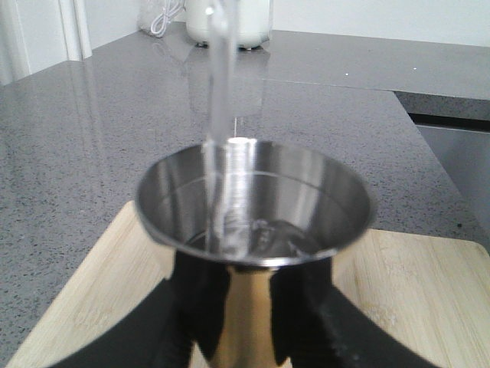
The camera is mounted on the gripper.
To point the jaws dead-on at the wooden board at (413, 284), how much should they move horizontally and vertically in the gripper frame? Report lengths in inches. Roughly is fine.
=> right 4 in; down 3 in
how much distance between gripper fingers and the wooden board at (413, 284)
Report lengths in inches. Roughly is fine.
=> about 7 in
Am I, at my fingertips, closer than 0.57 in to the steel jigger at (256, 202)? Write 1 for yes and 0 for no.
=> 0
